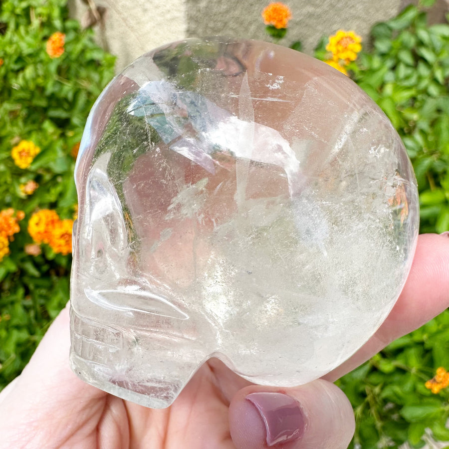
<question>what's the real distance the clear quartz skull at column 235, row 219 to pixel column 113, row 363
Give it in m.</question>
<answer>0.043 meters</answer>
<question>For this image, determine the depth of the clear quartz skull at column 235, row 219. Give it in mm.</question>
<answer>133 millimeters</answer>
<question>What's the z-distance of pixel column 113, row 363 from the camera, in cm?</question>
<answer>14.5 centimeters</answer>
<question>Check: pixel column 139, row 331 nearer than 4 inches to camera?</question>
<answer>No</answer>
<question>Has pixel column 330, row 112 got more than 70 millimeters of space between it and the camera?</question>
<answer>Yes</answer>
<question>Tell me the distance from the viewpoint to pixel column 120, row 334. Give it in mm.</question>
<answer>144 millimeters</answer>
